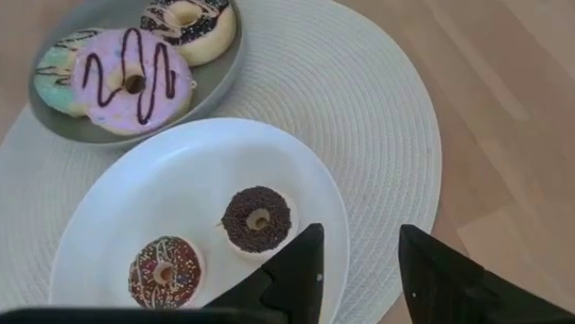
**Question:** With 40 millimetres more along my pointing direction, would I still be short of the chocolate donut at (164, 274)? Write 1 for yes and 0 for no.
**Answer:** 1

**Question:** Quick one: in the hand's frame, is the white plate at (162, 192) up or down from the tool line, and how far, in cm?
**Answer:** In the gripper's frame, the vertical correction needed to align with the white plate at (162, 192) is 3.8 centimetres down.

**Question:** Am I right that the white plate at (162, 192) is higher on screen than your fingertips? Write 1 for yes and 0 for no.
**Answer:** 1.

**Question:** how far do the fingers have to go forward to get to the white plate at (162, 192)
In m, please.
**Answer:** 0.145 metres along the approach axis.

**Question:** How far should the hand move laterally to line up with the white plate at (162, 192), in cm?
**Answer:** 13.7 centimetres to the left.

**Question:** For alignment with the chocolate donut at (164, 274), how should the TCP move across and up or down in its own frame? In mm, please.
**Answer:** You'd move 114 millimetres to the left and 70 millimetres down.

